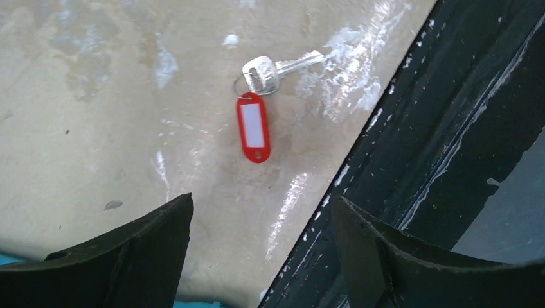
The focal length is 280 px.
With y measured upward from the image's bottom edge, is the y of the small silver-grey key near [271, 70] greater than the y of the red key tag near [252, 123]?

Yes.

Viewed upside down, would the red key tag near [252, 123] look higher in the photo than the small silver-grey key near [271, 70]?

Yes.

